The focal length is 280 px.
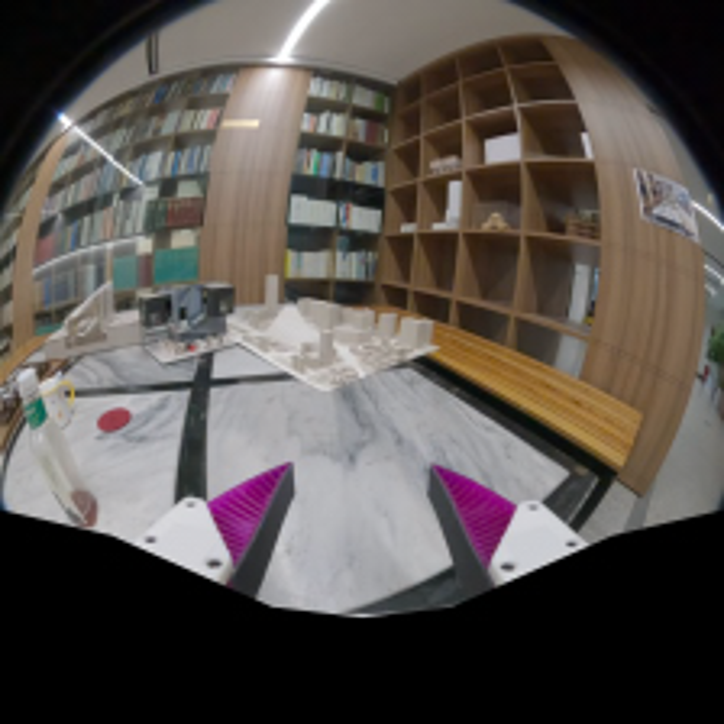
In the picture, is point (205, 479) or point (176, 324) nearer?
point (205, 479)

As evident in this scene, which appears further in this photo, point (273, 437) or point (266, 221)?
point (266, 221)

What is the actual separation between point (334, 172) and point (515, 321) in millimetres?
2046

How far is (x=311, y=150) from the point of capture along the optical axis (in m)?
2.01

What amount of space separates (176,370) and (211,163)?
2152 millimetres

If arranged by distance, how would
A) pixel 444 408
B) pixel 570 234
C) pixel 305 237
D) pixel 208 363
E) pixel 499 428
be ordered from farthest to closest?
pixel 305 237 → pixel 570 234 → pixel 208 363 → pixel 444 408 → pixel 499 428

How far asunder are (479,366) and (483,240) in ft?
4.03

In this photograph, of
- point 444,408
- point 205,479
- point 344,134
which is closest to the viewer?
point 205,479

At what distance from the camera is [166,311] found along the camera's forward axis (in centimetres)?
72.3

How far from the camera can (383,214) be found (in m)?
2.65

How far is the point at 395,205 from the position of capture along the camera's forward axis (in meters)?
2.52

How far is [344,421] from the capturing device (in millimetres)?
506

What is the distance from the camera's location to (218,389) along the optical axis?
575mm

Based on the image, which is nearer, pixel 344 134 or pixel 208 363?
pixel 208 363

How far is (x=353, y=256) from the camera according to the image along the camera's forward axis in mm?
2581

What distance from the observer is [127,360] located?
2.145ft

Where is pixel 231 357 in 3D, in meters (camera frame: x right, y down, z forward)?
(-0.384, -0.012, 0.767)

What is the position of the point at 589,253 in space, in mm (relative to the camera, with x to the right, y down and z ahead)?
(1282, -605, 1096)

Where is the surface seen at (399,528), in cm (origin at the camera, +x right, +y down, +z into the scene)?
(4.3, 19.5, 28.7)

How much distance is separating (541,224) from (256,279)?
222.2 centimetres

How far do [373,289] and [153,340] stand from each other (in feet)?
7.71

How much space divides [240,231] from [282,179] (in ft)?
1.93

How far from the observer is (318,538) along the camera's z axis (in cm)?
26.5
